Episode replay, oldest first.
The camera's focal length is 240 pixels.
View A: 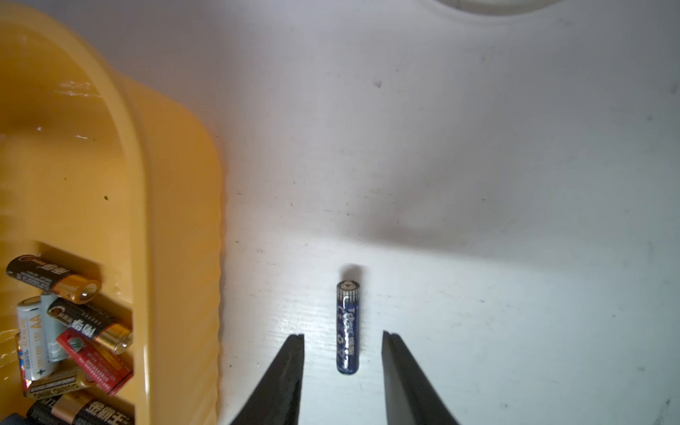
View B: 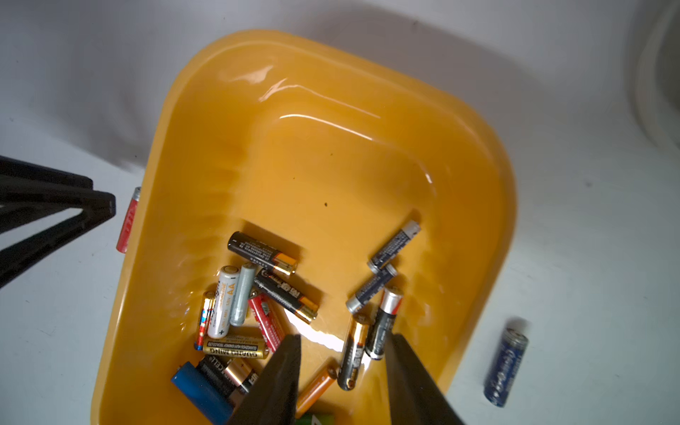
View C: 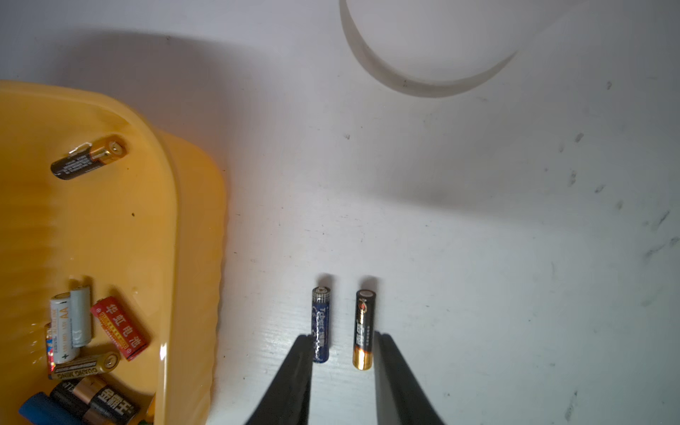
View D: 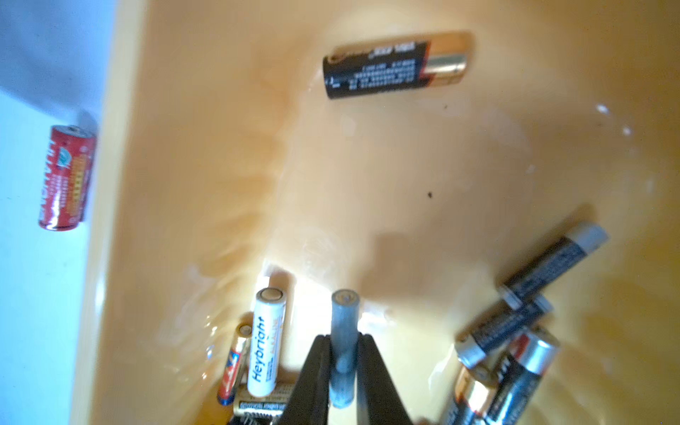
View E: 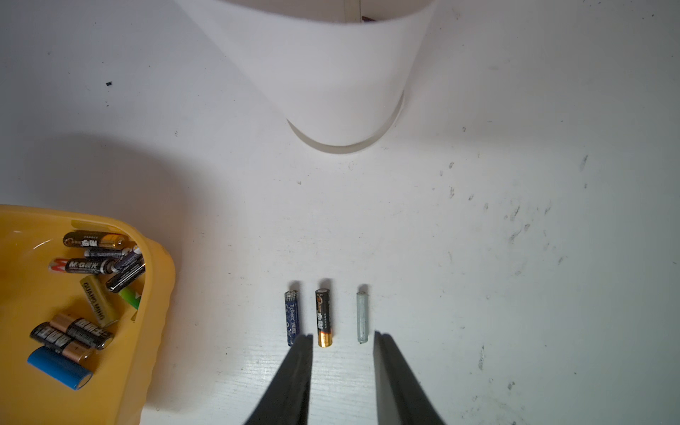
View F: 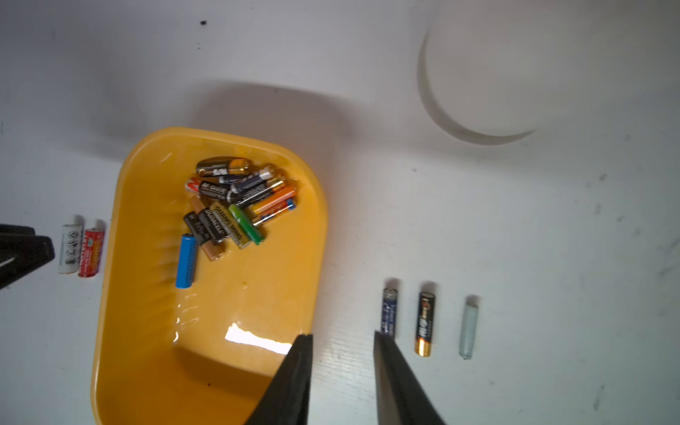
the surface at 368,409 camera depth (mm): 225
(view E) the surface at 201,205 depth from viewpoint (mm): 257
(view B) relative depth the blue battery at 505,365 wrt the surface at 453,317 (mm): 41
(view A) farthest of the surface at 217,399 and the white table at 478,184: surface at 217,399
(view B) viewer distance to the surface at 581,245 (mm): 158
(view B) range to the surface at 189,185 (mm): 136
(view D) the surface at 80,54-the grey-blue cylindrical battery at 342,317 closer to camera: grey-blue cylindrical battery at 342,317
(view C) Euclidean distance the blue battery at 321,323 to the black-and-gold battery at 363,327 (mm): 30
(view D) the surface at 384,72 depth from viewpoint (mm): 80
